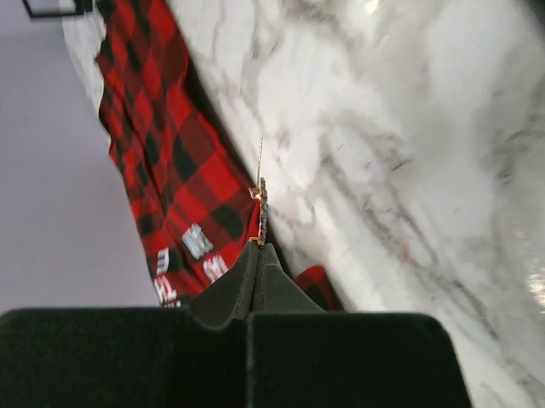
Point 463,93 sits 0.13 metres from the camera.
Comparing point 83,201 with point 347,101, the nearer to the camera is point 347,101.
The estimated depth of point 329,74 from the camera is 0.17 metres.
